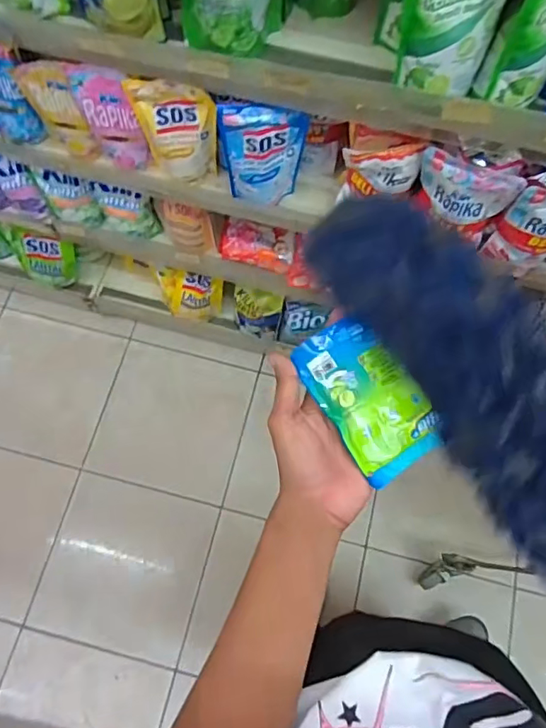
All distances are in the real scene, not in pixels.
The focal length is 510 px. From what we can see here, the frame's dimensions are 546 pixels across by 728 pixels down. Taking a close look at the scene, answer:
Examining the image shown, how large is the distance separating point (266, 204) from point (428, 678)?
0.684m

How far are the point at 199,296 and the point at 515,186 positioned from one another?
0.843 metres

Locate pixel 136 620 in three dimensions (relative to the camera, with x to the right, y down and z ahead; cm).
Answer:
(-36.2, 67.9, 135.5)

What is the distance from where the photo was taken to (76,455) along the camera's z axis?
4.852 ft

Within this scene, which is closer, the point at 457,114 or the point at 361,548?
the point at 457,114

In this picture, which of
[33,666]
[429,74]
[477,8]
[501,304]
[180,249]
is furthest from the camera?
[33,666]

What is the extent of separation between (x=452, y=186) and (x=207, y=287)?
735 mm

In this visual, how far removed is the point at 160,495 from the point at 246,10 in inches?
47.25

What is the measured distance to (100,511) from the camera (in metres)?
1.446

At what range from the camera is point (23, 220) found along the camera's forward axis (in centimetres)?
119.1

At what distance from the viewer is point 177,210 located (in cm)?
100.2

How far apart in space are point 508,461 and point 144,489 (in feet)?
4.096

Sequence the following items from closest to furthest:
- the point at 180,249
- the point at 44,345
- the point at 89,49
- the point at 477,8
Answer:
the point at 477,8 → the point at 89,49 → the point at 180,249 → the point at 44,345

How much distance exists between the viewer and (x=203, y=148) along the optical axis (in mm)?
821

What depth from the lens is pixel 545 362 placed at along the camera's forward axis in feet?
1.156

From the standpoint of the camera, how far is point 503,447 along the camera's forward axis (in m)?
0.365

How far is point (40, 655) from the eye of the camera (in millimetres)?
1341

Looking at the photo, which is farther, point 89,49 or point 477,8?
point 89,49

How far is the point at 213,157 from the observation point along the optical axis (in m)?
0.849

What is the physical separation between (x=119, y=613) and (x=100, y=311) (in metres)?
0.855

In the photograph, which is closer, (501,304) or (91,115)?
(501,304)

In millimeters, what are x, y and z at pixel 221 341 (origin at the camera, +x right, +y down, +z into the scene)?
(-153, -69, 1525)

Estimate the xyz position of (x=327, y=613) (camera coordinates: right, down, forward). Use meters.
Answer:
(0.143, 0.660, 1.350)
